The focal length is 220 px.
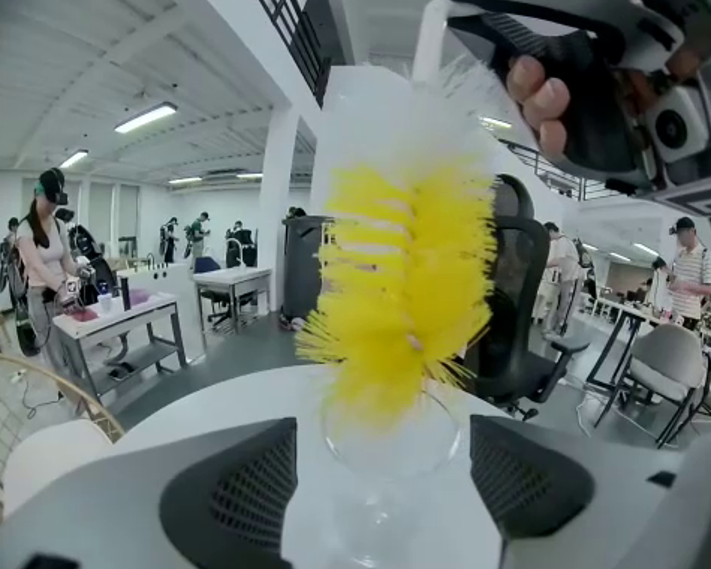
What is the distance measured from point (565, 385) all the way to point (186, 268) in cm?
598.9

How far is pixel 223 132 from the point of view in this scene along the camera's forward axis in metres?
3.29

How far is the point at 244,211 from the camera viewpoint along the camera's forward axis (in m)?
5.71

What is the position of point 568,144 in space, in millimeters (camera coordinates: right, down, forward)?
(98, -72, 73)

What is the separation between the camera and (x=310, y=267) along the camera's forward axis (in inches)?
80.13

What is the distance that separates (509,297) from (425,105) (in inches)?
139.34

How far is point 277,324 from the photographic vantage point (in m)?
2.25

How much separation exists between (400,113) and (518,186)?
325.1 cm

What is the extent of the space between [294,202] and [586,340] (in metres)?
5.95

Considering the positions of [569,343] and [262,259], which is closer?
[569,343]

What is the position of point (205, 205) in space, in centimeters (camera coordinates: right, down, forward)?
(-417.7, -223.6, 576.0)

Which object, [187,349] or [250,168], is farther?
[250,168]

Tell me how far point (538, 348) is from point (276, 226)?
3.43 m

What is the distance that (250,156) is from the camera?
14.520 ft

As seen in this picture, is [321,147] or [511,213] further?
[321,147]

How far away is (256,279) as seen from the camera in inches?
89.43

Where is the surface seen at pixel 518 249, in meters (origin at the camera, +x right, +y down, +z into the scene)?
(0.482, -0.118, 0.572)

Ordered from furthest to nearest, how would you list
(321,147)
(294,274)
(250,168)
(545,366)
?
(250,168), (321,147), (294,274), (545,366)

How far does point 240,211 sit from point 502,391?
21.739 ft

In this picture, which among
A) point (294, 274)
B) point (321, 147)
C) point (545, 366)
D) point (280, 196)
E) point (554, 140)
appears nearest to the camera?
point (554, 140)

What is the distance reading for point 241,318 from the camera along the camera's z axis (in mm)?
2707

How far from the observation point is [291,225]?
1992 mm

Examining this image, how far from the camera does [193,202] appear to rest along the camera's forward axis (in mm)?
5745
